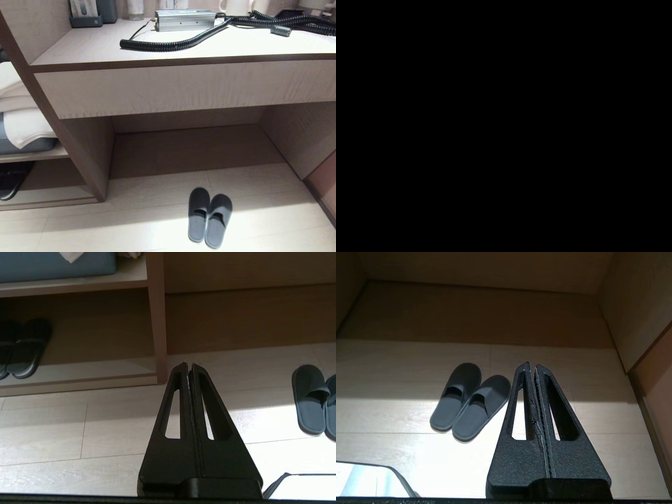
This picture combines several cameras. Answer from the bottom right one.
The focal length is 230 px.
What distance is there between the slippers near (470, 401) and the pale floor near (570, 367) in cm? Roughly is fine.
42
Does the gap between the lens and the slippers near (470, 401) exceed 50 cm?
Yep
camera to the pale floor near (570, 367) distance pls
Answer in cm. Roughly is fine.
91
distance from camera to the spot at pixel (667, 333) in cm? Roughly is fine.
70
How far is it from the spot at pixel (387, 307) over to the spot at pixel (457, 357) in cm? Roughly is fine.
44
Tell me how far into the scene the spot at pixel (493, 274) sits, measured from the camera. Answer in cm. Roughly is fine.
111
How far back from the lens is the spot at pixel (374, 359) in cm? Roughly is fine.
88
